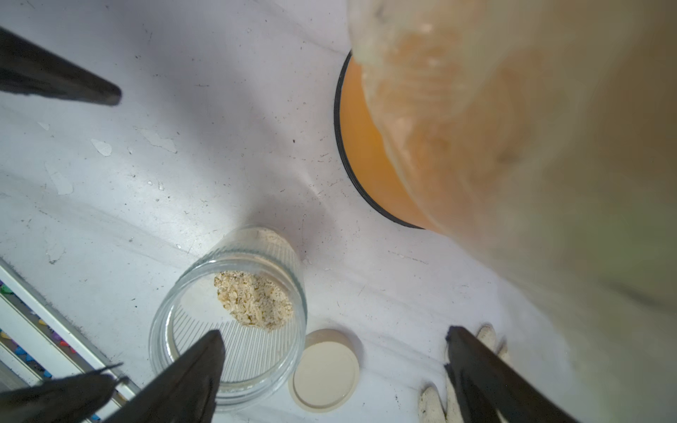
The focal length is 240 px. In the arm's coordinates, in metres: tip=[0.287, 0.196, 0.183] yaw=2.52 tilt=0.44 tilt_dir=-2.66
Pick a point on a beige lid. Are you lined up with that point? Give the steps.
Beige lid: at (323, 382)
Where the gripper would land: (304, 245)
Offset right in the picture: about 0.020 m
Offset up in the picture: about -0.146 m
Picture right, in the arm's axes = (cos(yaw), sin(yaw)) = (cos(2.52), sin(2.52)) = (-0.813, 0.582)
Picture up, in the arm's axes = (-sin(yaw), cos(yaw)) = (-0.582, -0.813)
Move = offset right * picture right + offset up * picture up = 0.020 * (-0.813, 0.582) + (-0.146) * (-0.582, -0.813) = (0.069, 0.130) m
New position = tip + move = (0.287, 0.196) + (0.069, 0.130) = (0.356, 0.326) m
Distance to move = sqrt(0.069^2 + 0.130^2) = 0.147 m
Lined up (within 0.02 m)? 0.147 >= 0.02, so no
